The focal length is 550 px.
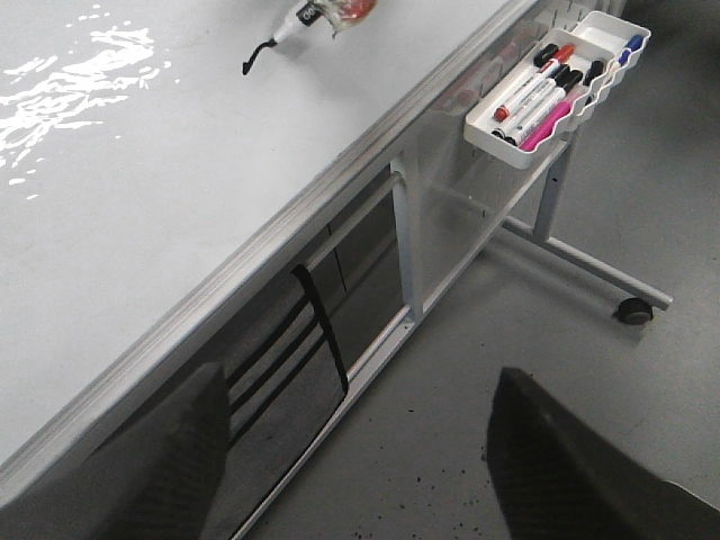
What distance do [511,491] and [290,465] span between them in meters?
0.605

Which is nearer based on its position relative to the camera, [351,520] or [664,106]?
[351,520]

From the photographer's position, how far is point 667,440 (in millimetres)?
1051

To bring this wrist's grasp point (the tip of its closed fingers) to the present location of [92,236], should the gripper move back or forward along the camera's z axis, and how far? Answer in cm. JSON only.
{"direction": "forward", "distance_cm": 18.7}

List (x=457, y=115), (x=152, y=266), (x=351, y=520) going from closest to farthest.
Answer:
(x=152, y=266), (x=457, y=115), (x=351, y=520)

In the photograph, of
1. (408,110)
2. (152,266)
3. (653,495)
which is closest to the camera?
(653,495)

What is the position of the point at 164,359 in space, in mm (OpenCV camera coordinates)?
(-116, 66, 331)

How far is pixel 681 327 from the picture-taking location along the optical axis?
46.31 inches

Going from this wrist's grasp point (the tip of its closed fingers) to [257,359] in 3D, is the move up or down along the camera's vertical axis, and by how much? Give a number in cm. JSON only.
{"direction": "down", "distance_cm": 6.3}

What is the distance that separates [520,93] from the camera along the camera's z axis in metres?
0.626

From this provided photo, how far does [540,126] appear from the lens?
59.7 cm

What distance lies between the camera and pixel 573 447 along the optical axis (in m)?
0.083

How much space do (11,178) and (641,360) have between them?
117.4 cm

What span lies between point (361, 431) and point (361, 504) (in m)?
0.133

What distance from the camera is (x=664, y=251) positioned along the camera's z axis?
1284 millimetres

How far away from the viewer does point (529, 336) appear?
1192mm

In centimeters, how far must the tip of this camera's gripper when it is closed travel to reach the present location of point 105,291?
23.9

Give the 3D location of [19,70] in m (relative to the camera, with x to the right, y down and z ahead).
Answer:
(-0.169, -0.088, 0.278)

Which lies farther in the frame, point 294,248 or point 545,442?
point 294,248

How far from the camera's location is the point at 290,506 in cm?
103.7

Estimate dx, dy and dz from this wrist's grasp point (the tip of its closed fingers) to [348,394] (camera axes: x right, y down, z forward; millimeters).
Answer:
(-16, 158, 608)

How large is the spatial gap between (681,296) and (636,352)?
0.181 meters

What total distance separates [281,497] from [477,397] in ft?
1.395

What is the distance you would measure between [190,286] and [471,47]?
290 millimetres

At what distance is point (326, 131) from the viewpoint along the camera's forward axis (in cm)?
38.4

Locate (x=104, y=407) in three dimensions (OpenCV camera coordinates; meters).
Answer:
(-0.143, 0.089, 0.312)

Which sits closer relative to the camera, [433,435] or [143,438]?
[143,438]
